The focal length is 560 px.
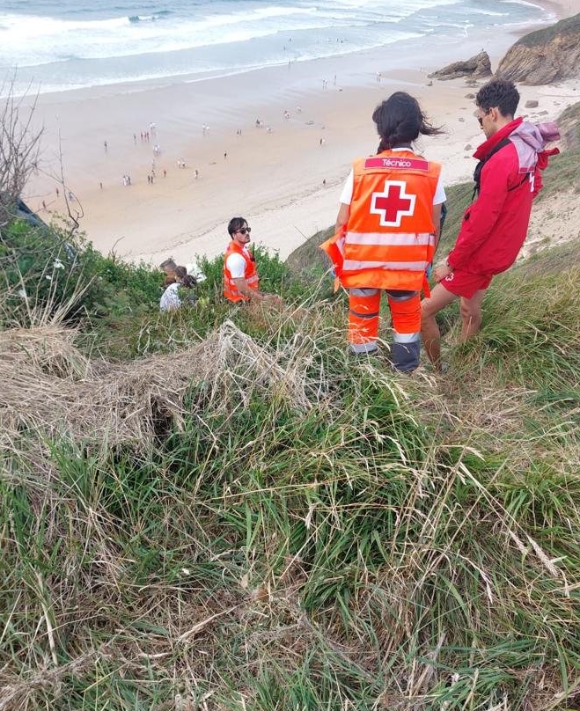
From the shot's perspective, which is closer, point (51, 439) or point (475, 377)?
point (51, 439)

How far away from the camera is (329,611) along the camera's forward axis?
83.7 inches

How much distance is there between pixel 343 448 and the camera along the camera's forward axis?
2.42 meters

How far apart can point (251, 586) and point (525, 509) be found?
1115 millimetres

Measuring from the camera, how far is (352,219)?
10.4 ft

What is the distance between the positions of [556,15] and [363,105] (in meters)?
40.4

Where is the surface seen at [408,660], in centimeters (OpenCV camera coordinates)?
(42, 107, 196)

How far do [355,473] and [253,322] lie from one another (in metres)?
1.51

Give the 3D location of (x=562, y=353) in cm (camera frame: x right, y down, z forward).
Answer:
(177, -1, 363)

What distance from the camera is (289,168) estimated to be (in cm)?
2332

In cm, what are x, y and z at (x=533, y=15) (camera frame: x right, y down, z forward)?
(2444, -3412, 5565)

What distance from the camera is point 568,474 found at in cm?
229

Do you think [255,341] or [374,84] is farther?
[374,84]

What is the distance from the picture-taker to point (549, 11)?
5803 cm

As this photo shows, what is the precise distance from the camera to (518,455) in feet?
7.90

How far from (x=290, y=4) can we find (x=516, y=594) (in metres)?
64.9

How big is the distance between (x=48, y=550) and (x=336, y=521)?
1119 mm

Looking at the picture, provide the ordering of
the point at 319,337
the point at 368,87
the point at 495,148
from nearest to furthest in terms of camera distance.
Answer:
1. the point at 319,337
2. the point at 495,148
3. the point at 368,87

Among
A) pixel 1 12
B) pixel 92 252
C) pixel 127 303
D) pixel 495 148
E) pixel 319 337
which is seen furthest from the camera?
pixel 1 12

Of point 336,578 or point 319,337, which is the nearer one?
point 336,578

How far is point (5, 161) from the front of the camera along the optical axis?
518 centimetres

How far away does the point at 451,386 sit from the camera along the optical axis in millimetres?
3543

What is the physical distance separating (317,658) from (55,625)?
943 millimetres
